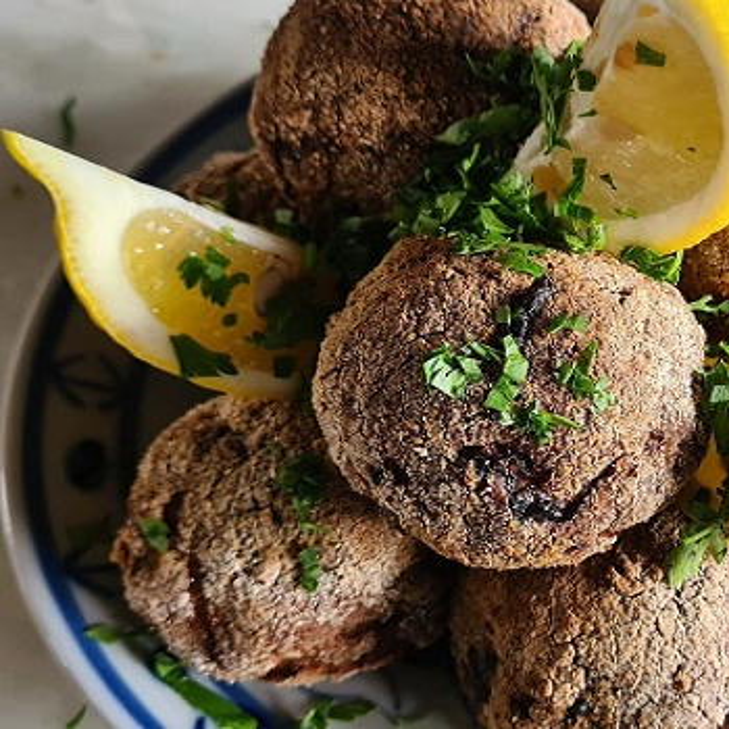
(1) Determine whether the round fritter near 473,438 is wider than 10 cm. Answer yes or no.
Solution: no
(2) What's the distance from my viewpoint to the round fritter near 473,438?
Solution: 29.6 cm
